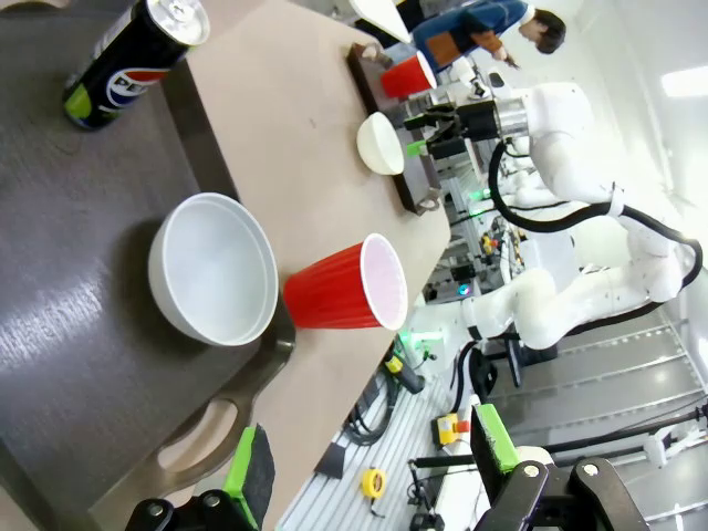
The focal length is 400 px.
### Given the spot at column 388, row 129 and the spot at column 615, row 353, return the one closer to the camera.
The spot at column 388, row 129

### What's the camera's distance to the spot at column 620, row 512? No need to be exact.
6 centimeters

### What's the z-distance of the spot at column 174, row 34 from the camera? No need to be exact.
18 centimeters

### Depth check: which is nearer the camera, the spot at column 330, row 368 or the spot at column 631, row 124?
The spot at column 330, row 368

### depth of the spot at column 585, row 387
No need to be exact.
310 centimeters

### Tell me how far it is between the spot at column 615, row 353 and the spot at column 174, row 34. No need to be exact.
411 centimeters

